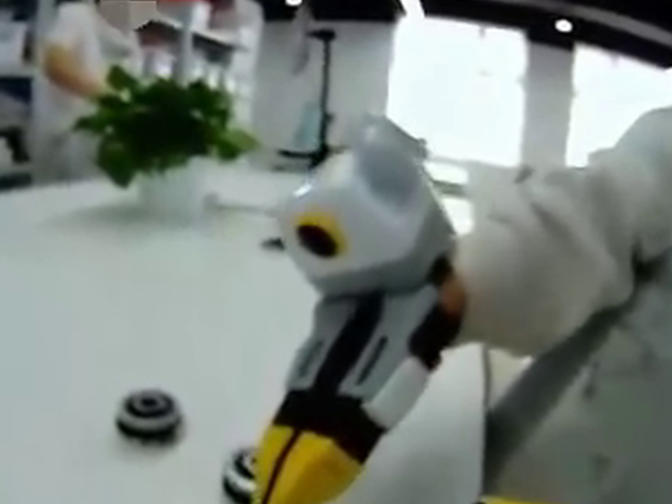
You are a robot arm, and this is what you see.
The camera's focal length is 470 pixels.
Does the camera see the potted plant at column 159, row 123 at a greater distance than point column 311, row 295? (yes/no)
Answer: yes
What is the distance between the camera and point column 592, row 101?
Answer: It's about 469.0 centimeters away.
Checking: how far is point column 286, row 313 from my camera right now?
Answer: Estimated at 51.2 centimeters.
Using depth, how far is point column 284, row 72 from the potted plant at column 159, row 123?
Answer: Close to 452.4 centimeters.
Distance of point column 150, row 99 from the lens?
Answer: That's 81.5 centimeters.
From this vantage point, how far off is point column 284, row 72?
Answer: It's roughly 498.1 centimeters from the lens.
